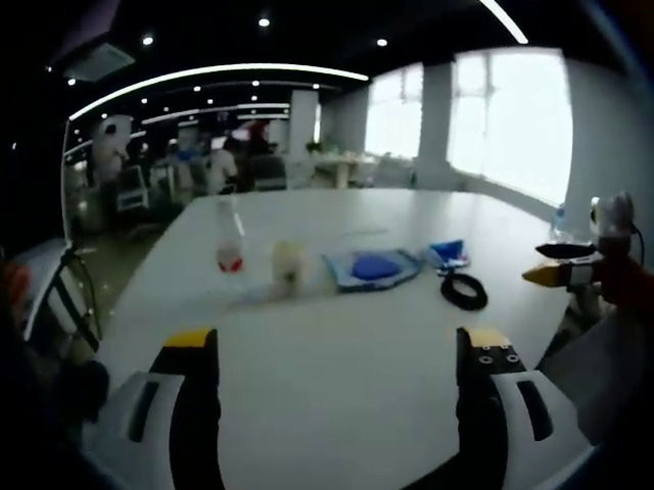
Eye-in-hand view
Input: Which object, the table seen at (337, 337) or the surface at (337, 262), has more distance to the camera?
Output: surface at (337, 262)
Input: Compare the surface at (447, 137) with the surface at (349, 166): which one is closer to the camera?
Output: surface at (447, 137)
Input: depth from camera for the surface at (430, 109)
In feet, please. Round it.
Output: 9
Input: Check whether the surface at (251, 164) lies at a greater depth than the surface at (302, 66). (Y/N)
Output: N
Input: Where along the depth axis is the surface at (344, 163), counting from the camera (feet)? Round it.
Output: 11
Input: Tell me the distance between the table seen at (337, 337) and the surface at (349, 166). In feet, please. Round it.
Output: 12
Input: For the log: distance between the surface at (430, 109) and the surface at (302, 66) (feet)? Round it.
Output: 8
